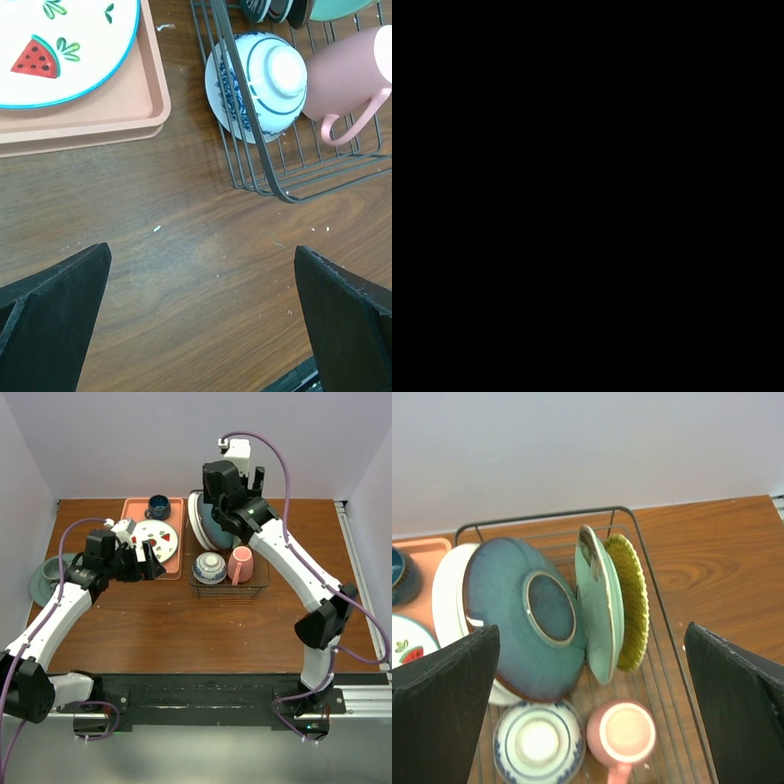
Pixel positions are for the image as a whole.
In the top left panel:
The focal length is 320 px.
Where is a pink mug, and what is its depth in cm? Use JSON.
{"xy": [348, 69], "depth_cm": 31.5}
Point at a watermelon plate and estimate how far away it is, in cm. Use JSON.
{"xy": [34, 49], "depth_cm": 24.5}
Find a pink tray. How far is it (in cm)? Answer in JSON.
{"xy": [74, 131], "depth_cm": 25.0}
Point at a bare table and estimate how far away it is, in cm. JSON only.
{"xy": [197, 310], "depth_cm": 33.9}
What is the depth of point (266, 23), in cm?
38.9
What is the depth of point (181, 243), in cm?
33.2
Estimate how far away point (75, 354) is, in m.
0.11
